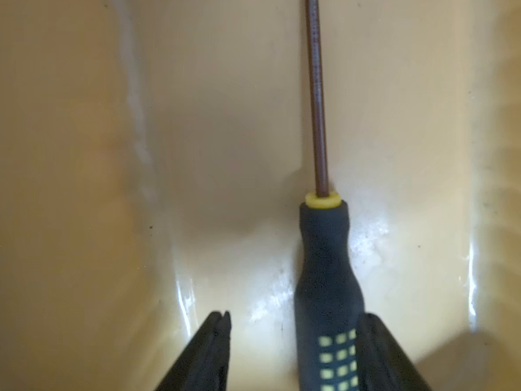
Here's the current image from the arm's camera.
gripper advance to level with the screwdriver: 2.1 centimetres
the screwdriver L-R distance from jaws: right: 1.4 centimetres
